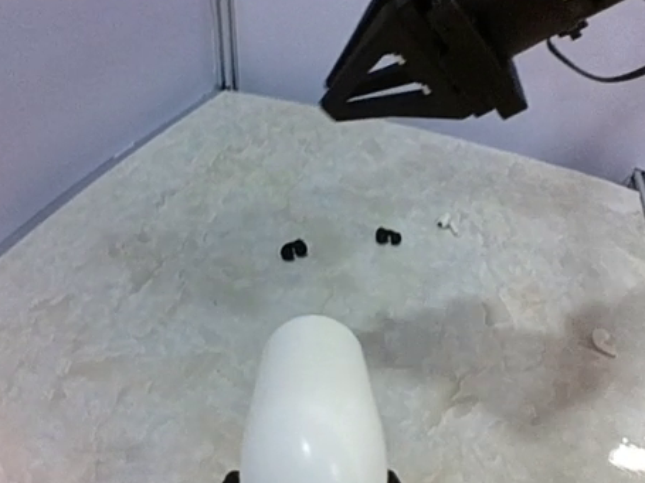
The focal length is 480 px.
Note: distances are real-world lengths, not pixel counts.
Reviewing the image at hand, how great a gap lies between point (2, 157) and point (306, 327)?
54.1 cm

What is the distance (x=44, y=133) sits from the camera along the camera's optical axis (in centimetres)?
53.0

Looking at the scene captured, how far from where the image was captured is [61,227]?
1.672ft

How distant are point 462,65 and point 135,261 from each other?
0.387m

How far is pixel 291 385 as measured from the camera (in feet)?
0.275

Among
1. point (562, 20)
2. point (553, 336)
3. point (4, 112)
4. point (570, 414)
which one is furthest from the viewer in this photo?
point (4, 112)

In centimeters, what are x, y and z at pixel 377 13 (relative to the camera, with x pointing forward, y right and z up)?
(22.4, 2.8, 11.5)

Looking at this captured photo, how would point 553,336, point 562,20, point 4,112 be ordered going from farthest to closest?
point 4,112, point 553,336, point 562,20

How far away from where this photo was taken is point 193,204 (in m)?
0.549

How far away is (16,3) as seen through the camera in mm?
424

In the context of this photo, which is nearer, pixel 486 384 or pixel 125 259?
pixel 486 384

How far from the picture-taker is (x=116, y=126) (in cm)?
65.5

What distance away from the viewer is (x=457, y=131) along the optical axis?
29.43 inches

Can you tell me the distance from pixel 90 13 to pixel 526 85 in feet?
2.081

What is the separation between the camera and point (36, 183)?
0.541 m

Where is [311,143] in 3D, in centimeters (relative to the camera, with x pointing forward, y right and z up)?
(66.6, -1.6, 13.7)

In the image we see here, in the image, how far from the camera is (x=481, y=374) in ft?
1.239

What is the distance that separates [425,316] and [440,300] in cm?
2.6

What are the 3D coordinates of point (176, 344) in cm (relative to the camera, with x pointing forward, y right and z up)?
(39.3, -12.4, -8.8)

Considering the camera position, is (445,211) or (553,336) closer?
(553,336)

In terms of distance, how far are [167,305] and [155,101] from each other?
42.1 cm

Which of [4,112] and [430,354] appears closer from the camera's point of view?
[430,354]

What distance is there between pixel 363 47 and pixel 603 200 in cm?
52.6
